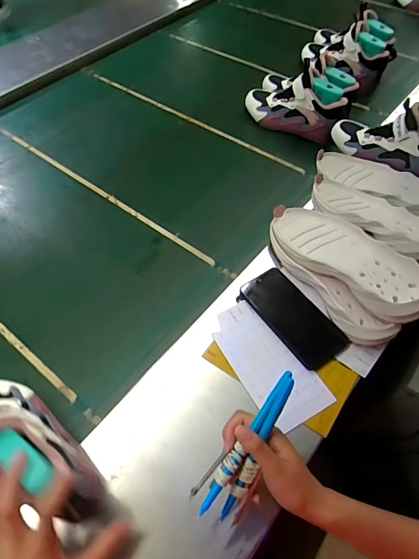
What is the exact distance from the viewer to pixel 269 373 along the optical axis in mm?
528

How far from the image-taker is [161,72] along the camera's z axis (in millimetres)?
1011

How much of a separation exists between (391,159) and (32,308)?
68.0 cm

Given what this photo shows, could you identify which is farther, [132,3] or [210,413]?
[132,3]

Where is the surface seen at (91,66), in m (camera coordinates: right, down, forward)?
(-0.319, -0.572, 1.036)

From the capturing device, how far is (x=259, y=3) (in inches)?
52.31

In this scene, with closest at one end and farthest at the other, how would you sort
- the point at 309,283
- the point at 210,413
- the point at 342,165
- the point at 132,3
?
the point at 210,413 < the point at 309,283 < the point at 342,165 < the point at 132,3

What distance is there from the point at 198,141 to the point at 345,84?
0.330 meters

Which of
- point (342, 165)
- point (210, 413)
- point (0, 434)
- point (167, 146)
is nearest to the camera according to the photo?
point (0, 434)

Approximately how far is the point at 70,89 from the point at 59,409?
2.637ft

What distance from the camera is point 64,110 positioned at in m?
0.921

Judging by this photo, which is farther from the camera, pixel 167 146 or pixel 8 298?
pixel 167 146

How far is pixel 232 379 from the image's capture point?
1.726ft

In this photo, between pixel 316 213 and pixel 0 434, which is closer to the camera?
pixel 0 434

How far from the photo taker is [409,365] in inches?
22.52

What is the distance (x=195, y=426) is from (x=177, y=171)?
53.5cm

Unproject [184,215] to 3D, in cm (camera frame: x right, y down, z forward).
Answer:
(-4.8, -12.5, 75.2)

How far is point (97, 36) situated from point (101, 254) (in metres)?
0.765

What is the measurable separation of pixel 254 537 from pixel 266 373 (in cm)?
19.0

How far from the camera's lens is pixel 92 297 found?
2.149 feet

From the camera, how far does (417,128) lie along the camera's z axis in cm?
63.4

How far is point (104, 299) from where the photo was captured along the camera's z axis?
0.652 m

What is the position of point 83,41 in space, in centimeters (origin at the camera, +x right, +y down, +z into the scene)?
(-35.1, -66.6, 107.6)
